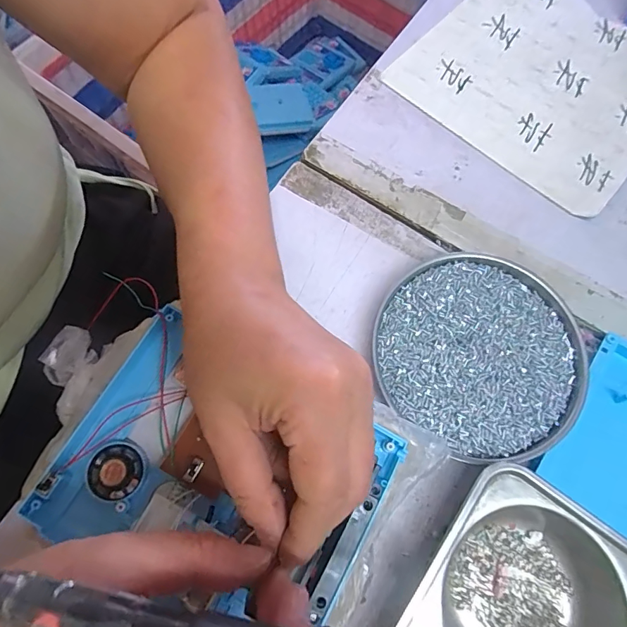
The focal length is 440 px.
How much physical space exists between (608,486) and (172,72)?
0.365m

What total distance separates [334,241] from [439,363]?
4.70 inches

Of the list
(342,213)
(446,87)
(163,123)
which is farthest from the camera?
(446,87)

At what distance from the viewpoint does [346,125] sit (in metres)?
0.360

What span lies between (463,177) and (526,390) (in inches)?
6.74

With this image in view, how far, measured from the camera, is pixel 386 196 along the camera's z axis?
0.342 metres

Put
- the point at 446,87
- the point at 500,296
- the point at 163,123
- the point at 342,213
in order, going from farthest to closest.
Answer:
the point at 446,87 > the point at 342,213 > the point at 500,296 > the point at 163,123

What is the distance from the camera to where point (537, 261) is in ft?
1.074

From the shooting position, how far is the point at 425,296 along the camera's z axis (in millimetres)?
304

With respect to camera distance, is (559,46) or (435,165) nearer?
(435,165)

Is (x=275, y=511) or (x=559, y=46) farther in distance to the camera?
(x=559, y=46)

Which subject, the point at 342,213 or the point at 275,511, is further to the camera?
the point at 342,213

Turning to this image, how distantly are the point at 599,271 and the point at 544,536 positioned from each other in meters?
0.189

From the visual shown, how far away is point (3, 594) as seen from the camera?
131mm

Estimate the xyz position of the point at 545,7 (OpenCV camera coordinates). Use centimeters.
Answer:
(21.8, -28.8, 41.6)

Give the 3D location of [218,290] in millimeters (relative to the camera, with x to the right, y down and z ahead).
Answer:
(-43, -10, 198)

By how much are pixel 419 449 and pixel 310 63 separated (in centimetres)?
112.8

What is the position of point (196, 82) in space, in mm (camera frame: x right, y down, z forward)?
(-70, -138, 264)

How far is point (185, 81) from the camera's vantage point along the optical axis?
263 millimetres

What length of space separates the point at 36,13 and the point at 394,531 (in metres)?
0.354

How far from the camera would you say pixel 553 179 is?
0.351 meters

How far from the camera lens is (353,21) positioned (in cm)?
119.0

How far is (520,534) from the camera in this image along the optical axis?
26.8 centimetres
